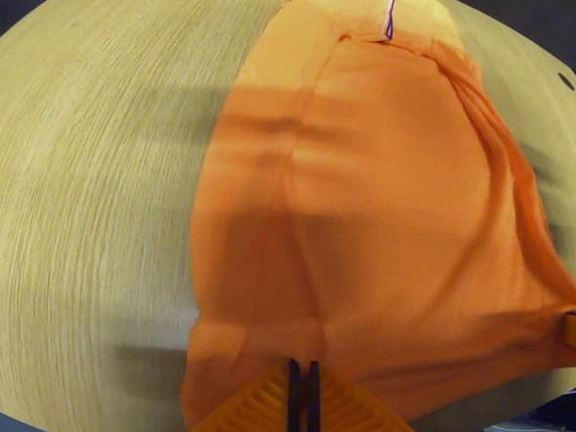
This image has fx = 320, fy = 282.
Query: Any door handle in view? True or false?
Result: false
Query: Point to the pale wood-grain table.
Result: column 51, row 202
Query: Find which of the spot at column 418, row 407 and the spot at column 184, row 25 lies farther from the camera.
Result: the spot at column 184, row 25
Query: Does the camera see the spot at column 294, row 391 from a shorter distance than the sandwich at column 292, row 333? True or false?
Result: I can't tell, because I don't see any sandwich.
